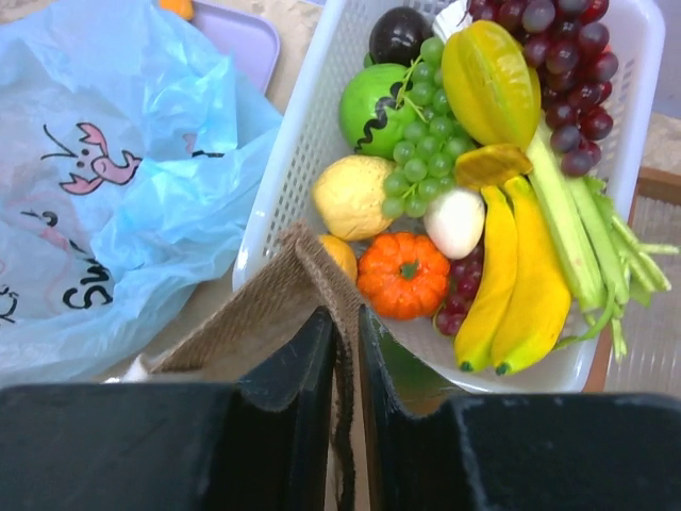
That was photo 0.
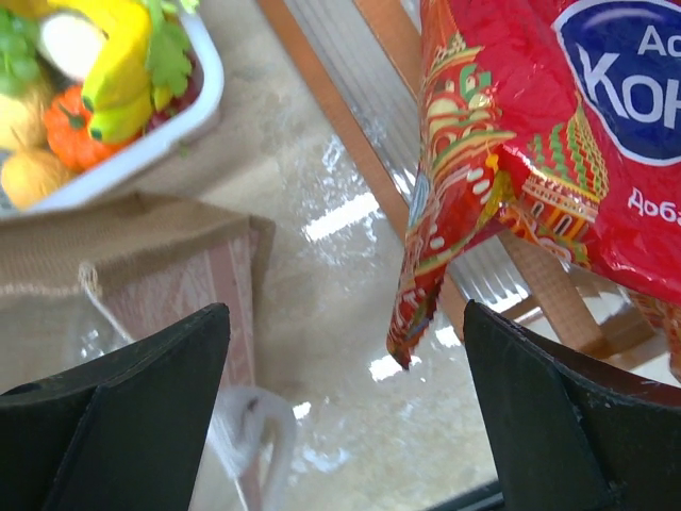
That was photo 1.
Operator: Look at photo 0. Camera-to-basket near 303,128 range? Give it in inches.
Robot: 12.9
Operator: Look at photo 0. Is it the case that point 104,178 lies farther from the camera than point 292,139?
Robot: Yes
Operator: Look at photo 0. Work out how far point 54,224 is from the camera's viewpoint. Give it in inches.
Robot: 14.1
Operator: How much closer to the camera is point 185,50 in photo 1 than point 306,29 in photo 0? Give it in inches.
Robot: 5.5
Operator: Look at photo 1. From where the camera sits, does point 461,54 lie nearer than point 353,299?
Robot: Yes
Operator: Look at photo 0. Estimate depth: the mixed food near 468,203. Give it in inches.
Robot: 13.7
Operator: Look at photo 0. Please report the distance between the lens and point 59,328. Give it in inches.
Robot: 11.3
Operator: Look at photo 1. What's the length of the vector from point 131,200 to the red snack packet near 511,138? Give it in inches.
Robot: 14.8
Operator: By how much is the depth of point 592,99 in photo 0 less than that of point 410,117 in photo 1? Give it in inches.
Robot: 3.1
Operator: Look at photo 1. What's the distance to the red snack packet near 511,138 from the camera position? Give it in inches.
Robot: 4.2
